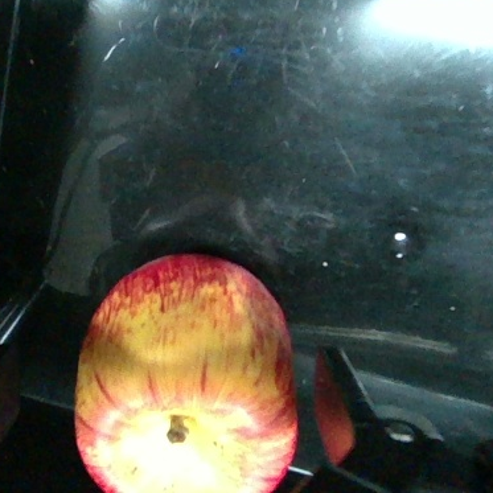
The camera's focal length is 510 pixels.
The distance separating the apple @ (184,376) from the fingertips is 1.3 in.
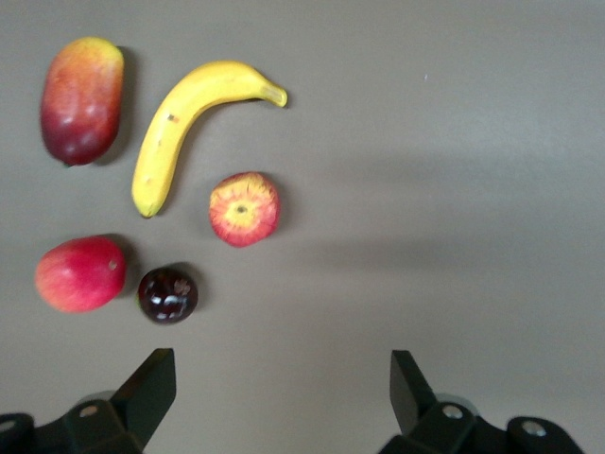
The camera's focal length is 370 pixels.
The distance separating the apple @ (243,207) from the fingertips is 7.8 in.
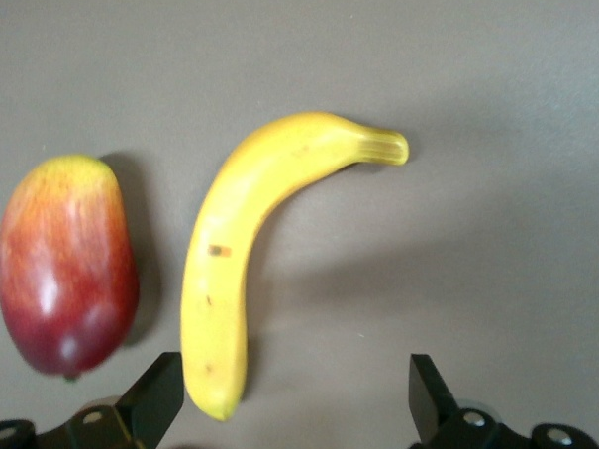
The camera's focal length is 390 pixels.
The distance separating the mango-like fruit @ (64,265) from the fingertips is 5.0 in.
